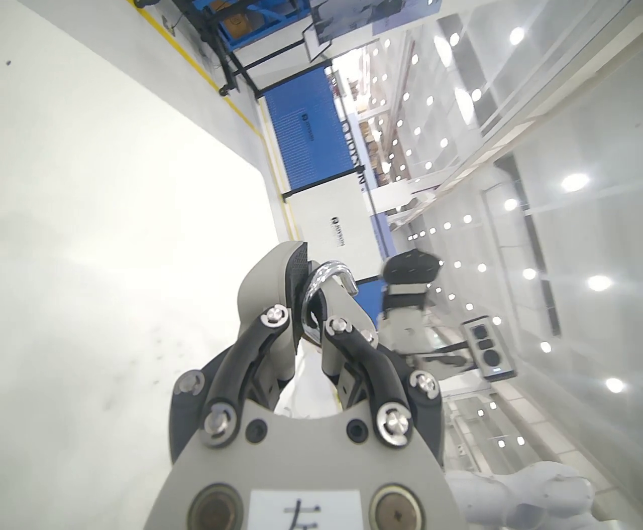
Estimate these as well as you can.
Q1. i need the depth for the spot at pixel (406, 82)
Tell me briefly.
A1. The depth at the spot at pixel (406, 82) is 24.4 ft.

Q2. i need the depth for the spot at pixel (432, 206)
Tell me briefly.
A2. The depth at the spot at pixel (432, 206) is 28.6 ft.

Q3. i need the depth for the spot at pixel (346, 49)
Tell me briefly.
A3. The depth at the spot at pixel (346, 49) is 9.5 ft.

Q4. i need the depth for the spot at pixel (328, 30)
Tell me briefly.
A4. The depth at the spot at pixel (328, 30) is 6.7 ft.

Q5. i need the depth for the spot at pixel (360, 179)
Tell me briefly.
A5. The depth at the spot at pixel (360, 179) is 10.0 ft.

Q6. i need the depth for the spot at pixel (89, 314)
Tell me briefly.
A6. The depth at the spot at pixel (89, 314) is 0.7 ft.

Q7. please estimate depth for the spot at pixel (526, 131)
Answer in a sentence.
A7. The distance between the lens and the spot at pixel (526, 131) is 19.9 ft.

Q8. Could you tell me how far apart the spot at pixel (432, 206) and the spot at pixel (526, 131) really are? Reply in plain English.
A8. Straight-line distance, the spot at pixel (432, 206) to the spot at pixel (526, 131): 10.9 ft.

